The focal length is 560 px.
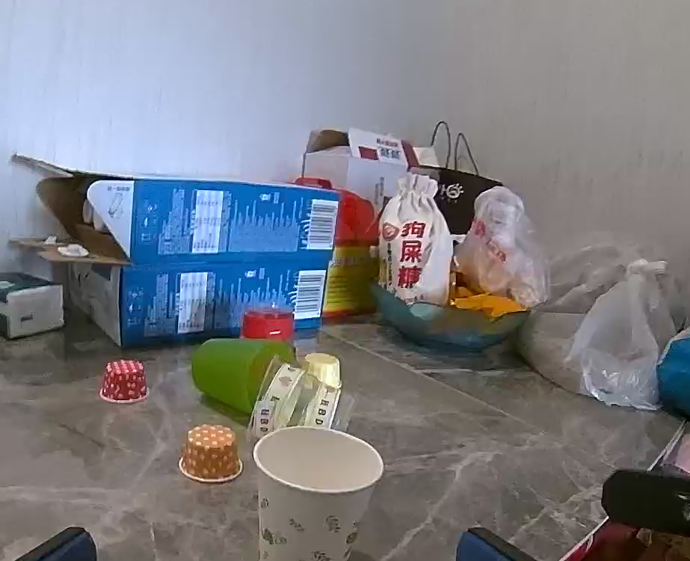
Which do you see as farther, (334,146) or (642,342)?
(334,146)

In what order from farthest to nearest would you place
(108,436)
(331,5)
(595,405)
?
(331,5), (595,405), (108,436)

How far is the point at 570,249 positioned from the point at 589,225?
10.44 inches

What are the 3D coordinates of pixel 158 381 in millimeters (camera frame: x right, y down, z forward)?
(-200, 104, 567)

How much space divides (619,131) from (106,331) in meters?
1.022

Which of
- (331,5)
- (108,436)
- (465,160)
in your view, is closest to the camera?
(108,436)

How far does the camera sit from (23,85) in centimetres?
71.3

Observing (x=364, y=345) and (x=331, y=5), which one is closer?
(x=364, y=345)

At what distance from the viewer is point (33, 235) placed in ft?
2.535

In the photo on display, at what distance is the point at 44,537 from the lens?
29.0cm

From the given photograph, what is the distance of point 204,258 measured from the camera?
69.0 centimetres

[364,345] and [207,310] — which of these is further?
[364,345]

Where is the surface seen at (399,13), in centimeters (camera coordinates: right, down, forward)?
(14.1, -63.2, 120.2)

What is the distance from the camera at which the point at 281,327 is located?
0.617m

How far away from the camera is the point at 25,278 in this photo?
0.700m

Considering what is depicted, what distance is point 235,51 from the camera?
957 millimetres

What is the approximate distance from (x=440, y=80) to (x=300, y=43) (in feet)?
1.429

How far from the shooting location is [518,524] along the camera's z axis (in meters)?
0.391

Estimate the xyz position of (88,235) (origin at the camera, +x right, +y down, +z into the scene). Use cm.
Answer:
(-36.9, -7.9, 75.9)

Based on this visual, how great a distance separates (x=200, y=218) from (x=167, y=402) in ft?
0.816

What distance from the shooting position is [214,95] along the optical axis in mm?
950

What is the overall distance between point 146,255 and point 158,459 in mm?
297

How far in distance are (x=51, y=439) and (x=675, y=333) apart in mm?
871
